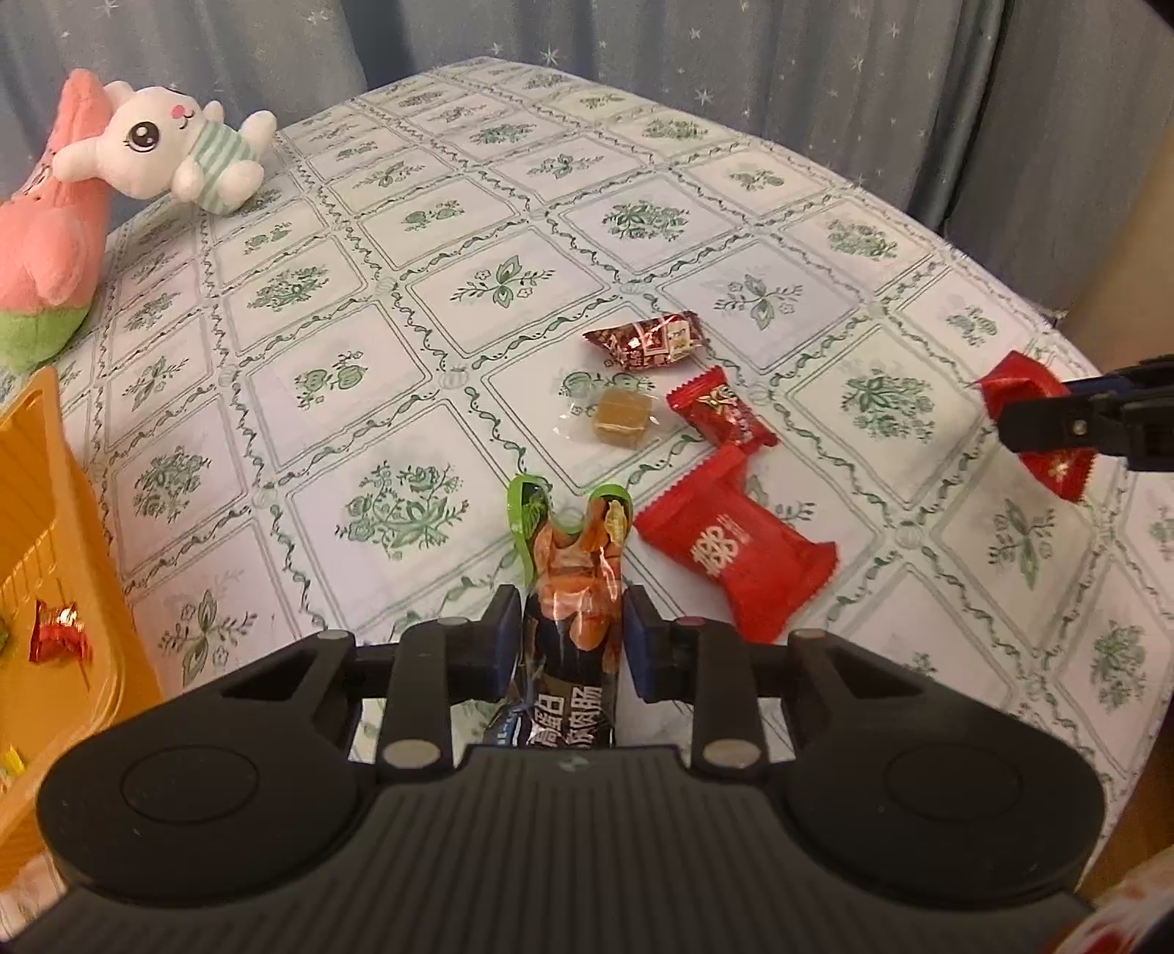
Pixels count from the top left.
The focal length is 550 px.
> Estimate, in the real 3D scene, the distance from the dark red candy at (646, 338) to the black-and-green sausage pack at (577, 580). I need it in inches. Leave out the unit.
4.8
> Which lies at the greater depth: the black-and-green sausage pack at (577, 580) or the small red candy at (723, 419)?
small red candy
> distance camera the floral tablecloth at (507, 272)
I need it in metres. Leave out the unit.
0.279
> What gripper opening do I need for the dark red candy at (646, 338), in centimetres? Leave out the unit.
2.1
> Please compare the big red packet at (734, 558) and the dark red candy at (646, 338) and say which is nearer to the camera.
big red packet
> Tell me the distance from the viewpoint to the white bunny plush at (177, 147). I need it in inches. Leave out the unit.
11.3
